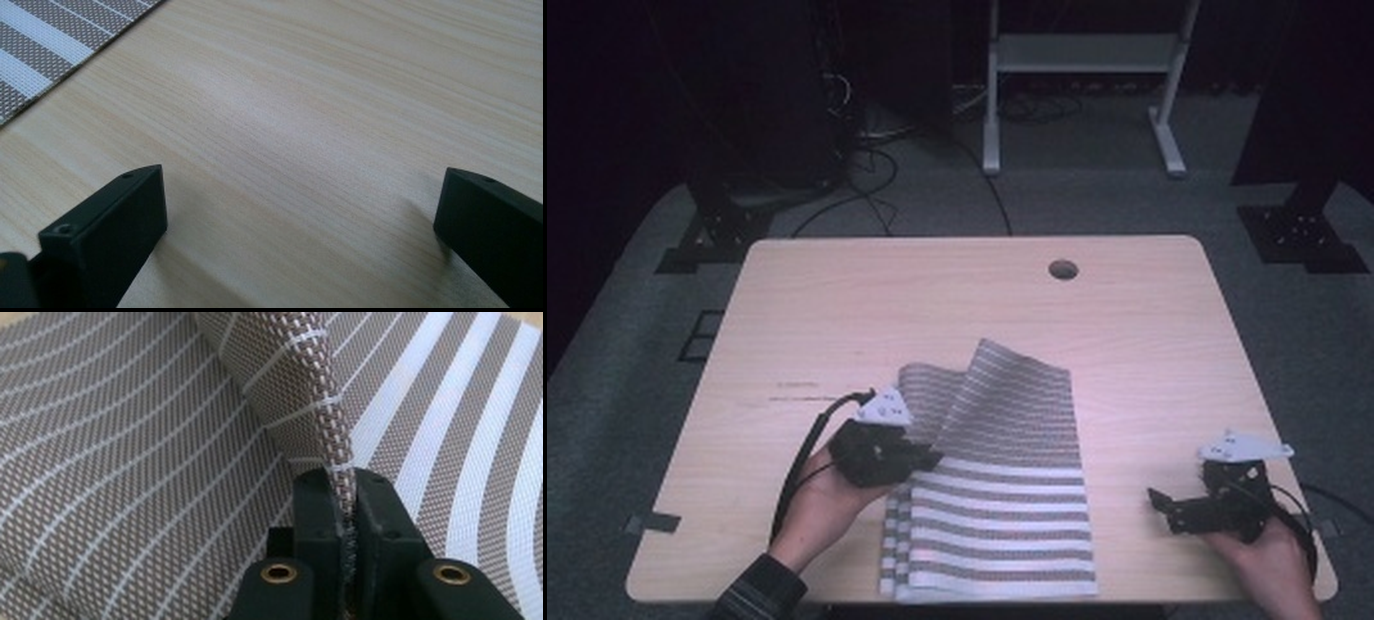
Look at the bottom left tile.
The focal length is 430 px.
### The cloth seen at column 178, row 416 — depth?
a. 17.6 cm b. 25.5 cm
a.

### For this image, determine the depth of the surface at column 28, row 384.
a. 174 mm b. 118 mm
a.

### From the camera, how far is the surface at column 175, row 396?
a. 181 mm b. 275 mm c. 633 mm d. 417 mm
a.

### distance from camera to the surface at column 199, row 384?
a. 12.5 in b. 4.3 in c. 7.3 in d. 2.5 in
c.

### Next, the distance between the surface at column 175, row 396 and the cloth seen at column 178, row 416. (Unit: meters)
0.011 m

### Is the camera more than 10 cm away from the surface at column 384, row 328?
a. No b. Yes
b.

